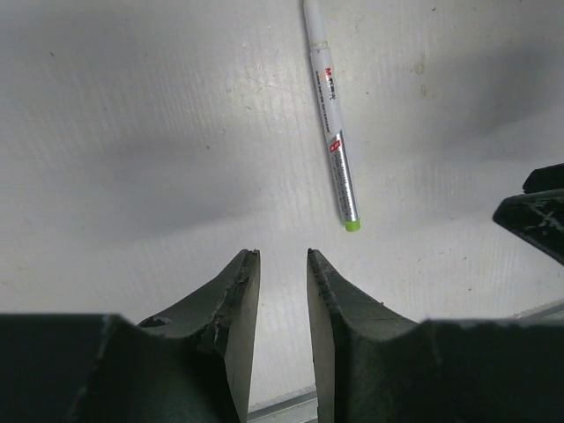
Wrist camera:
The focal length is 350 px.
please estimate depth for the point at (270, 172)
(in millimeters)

around 188 millimeters

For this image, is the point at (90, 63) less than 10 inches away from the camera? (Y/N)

Y

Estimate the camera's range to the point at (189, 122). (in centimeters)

around 16.9 centimeters

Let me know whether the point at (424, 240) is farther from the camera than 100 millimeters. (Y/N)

Y

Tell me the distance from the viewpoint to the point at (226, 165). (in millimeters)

around 181 millimeters

